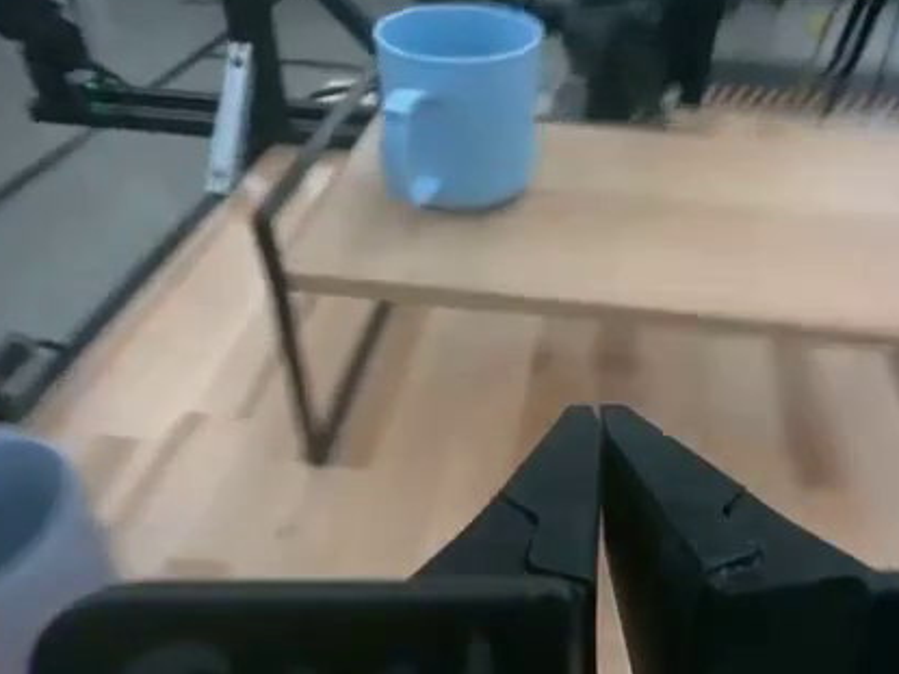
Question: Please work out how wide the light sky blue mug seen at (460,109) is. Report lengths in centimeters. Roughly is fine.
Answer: Approximately 8 cm.

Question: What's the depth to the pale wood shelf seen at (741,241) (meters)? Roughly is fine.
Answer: Roughly 0.37 m from the viewpoint.

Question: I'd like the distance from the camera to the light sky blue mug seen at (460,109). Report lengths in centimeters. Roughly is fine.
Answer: It's roughly 33 cm from the lens.

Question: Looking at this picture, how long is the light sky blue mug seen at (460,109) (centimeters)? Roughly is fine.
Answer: Around 11 cm, longest side.

